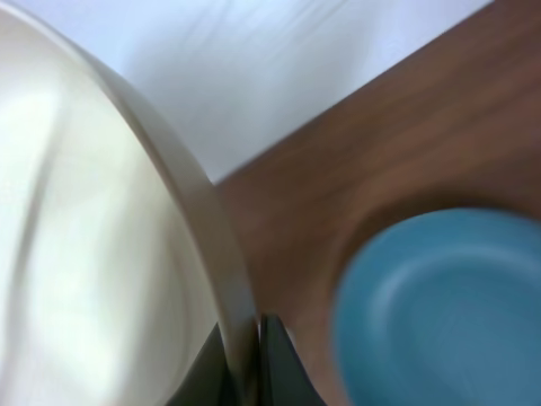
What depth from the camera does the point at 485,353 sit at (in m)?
0.298

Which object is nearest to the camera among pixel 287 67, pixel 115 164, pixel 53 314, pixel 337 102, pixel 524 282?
pixel 115 164

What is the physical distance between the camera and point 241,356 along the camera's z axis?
0.076m

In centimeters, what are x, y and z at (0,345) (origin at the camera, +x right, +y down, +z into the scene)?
(-12.6, 6.7, 15.9)

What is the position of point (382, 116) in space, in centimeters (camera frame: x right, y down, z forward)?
(12.1, -9.4, 40.7)

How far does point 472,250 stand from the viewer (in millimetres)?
311

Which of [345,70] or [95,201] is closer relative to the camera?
[95,201]

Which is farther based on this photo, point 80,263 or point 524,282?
point 524,282

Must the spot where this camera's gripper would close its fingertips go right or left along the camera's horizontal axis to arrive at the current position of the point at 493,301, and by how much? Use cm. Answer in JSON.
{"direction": "right", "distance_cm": 18.2}

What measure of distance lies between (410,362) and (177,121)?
359 millimetres

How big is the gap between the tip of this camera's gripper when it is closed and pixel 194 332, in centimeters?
4.9

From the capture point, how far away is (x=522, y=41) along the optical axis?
33.2cm

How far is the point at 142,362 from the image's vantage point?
14.7cm

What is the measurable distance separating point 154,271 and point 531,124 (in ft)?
1.058

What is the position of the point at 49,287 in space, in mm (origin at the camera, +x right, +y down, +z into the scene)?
(-100, 38, 157)

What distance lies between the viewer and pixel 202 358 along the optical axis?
0.070m

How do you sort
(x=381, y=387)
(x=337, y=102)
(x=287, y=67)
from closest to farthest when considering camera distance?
1. (x=381, y=387)
2. (x=287, y=67)
3. (x=337, y=102)

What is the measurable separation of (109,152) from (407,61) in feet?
1.190

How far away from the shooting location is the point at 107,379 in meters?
0.150

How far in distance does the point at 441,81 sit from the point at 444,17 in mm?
60

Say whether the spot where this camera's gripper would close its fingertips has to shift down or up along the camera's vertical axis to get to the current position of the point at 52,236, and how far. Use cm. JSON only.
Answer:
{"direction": "up", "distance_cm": 2.0}

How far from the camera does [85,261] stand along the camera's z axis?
154 millimetres

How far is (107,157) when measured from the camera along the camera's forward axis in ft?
0.446

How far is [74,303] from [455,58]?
0.387 m

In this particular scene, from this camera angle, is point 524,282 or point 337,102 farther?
point 337,102

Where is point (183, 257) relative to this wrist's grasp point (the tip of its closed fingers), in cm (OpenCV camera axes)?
(-2.4, -1.4, 4.0)

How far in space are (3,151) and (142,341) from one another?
101 millimetres
